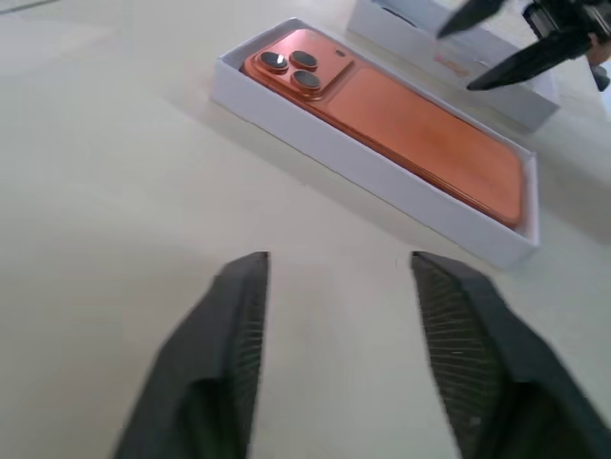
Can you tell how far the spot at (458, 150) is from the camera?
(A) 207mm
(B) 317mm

A

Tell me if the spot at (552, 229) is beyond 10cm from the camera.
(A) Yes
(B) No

A

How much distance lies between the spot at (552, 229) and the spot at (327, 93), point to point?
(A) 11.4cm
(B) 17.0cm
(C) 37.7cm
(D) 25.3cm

B

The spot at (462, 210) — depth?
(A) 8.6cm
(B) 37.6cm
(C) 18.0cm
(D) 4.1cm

C

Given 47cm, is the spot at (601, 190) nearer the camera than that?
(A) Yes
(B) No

A

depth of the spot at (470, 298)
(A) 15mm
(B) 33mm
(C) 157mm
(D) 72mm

D

